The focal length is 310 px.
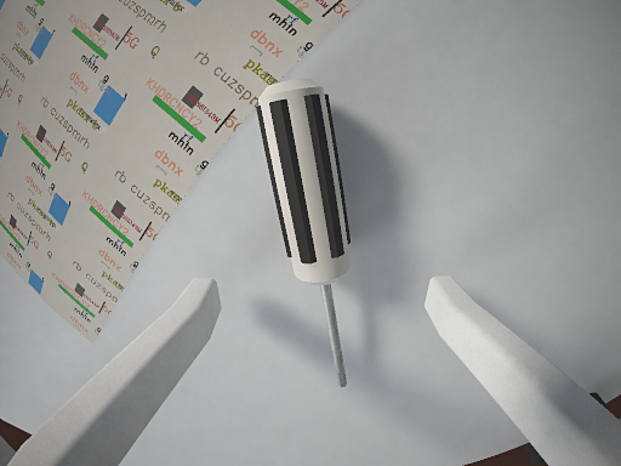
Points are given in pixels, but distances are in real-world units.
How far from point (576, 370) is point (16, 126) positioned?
1.188 feet

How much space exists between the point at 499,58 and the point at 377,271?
92mm

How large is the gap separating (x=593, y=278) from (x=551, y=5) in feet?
0.463

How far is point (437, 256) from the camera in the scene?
111 millimetres

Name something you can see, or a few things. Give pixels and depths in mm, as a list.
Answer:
- screwdriver (308, 189): 81 mm

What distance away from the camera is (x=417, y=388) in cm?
13.9

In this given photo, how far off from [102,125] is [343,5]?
9.2 centimetres

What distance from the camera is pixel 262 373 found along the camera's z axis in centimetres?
13.1

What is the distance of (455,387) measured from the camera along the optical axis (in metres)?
0.141

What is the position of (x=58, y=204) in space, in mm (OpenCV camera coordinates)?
(-105, -12, 98)

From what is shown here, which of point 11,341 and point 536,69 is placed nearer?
point 536,69

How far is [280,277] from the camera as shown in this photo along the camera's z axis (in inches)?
4.41

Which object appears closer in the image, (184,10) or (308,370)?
(184,10)

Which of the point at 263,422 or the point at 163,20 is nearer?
the point at 163,20

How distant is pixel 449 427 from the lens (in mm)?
158

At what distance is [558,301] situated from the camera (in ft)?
0.406

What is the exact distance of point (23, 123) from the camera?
0.084 metres

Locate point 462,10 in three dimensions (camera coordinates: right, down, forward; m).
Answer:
(0.052, -0.076, 0.077)
